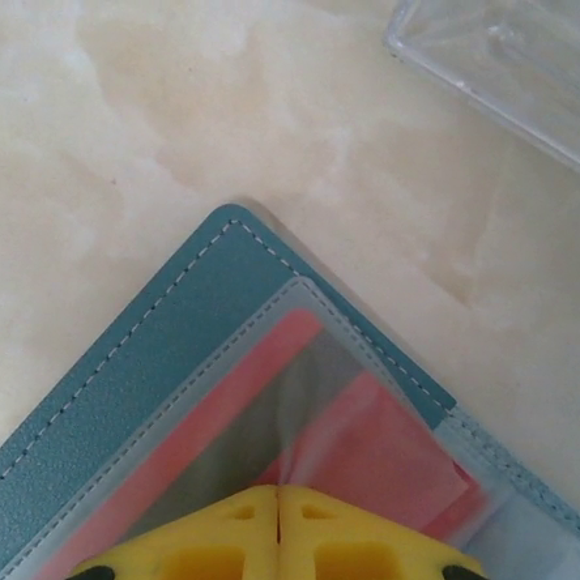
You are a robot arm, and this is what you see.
<question>Along the approach direction, how far must the gripper still advance to reach the red card at pixel (376,451)? Round it.</question>
<answer>Still 1 centimeter.</answer>
<question>How far away is the open card holder at pixel (103,393) from the hand's fingertips? Round it.</question>
<answer>approx 4 centimeters</answer>
<question>How far apart sideways are the gripper tips and the red card at pixel (376,451), and in what direction? Round it.</question>
<answer>It's 2 centimeters to the right.</answer>
